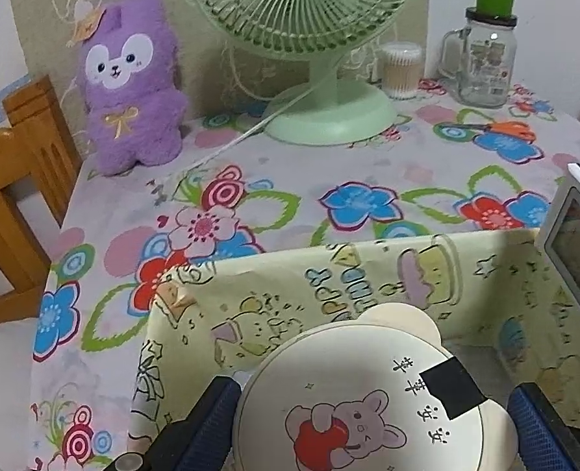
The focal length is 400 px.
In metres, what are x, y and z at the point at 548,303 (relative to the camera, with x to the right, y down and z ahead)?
(0.123, 0.031, 0.160)

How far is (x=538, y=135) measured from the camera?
432mm

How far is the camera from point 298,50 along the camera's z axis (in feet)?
1.189

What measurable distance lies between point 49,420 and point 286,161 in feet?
1.118

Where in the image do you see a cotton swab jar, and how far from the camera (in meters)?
[401,67], 0.508 meters

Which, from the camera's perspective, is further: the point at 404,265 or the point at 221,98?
the point at 221,98

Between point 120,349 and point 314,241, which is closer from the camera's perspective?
point 120,349

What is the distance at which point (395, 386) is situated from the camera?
0.105m

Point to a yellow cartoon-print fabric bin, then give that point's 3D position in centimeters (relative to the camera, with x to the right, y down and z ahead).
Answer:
(297, 290), at (0.4, 2.7, 19.1)

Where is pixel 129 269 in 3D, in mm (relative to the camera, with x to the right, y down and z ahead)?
(-146, 27, 340)

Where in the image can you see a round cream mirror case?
[361,438]

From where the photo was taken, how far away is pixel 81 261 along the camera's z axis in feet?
1.181

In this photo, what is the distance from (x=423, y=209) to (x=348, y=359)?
9.93 inches

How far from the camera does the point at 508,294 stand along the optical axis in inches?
7.67

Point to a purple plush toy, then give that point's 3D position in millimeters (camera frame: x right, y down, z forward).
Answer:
(130, 82), at (-190, -178, 415)

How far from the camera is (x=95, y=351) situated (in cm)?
27.8

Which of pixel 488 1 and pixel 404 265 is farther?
pixel 488 1

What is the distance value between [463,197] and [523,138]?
17.0cm

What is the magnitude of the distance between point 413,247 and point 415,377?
86mm

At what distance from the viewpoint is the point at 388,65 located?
514mm

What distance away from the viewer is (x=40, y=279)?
59.6 cm

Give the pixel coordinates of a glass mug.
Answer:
[489, 50]
